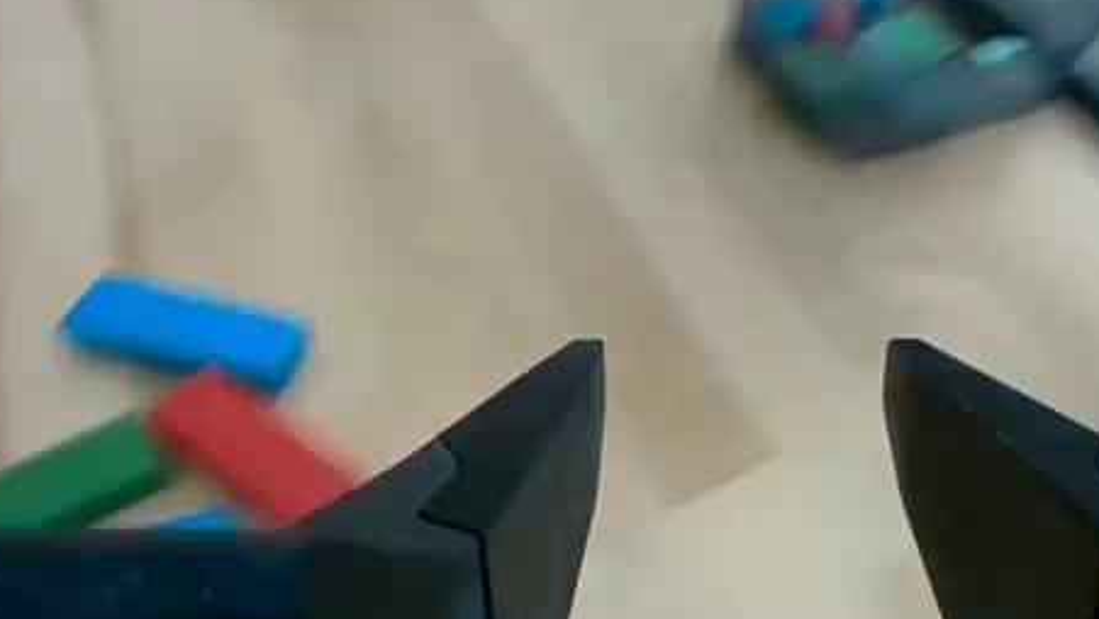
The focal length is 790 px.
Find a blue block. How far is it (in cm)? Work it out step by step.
Location: (147, 322)
Endpoints: (76, 305), (301, 360)
Size in the image = √((301 - 76)² + (360 - 305)²) = 232 px
Physical size ≈ 8.1 cm
Distance from the camera = focal length · physical size / size in the image = 790 · 8.1 / 232 = 27.6 cm
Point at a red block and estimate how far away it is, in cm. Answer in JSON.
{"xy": [218, 430], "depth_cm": 25.6}
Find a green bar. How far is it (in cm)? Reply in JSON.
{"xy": [67, 486], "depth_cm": 23.7}
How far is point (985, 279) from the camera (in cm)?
38.0
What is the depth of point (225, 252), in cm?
31.9
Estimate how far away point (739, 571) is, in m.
0.267
